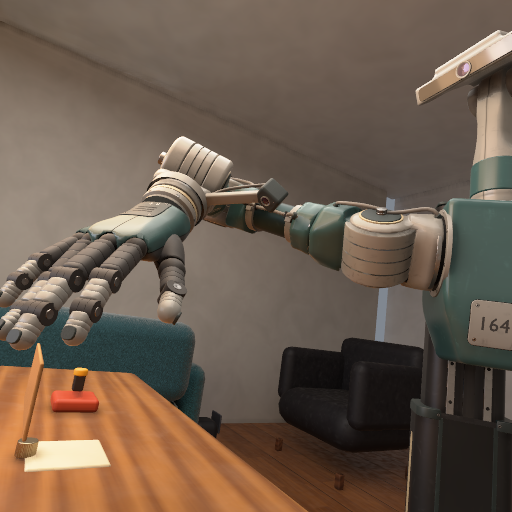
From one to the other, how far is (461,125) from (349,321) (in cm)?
256.0

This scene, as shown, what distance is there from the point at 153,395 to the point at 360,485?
2.433 m

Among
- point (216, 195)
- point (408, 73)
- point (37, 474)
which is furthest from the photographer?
point (408, 73)

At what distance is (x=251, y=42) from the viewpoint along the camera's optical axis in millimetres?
2925

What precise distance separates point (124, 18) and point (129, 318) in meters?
2.320

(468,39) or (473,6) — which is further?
(468,39)

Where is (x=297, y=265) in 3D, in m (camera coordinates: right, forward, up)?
(0.497, 4.468, -0.114)

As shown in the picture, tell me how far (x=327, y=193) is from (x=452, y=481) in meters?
4.438

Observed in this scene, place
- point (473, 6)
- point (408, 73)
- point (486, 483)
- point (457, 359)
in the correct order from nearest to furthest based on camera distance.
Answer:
point (457, 359) → point (486, 483) → point (473, 6) → point (408, 73)

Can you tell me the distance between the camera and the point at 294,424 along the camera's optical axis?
3101 millimetres

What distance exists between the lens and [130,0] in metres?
2.690

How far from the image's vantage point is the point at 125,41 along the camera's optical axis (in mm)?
3115

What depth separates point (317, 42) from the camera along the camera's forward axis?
2.829 meters

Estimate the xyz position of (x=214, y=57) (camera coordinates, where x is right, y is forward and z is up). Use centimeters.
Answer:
(-35.1, 315.3, 167.8)

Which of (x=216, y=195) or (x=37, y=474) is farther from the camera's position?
(x=37, y=474)

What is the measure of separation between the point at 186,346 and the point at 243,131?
2.795 m

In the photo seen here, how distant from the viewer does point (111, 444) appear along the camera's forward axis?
0.569m

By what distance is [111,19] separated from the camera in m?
2.896

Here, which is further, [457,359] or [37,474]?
[457,359]

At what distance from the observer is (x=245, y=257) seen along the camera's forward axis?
4.105 m

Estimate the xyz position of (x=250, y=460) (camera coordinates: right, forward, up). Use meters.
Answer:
(-0.043, 2.889, -1.583)

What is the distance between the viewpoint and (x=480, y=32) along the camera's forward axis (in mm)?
2536

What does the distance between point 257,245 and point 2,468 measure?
3786 millimetres
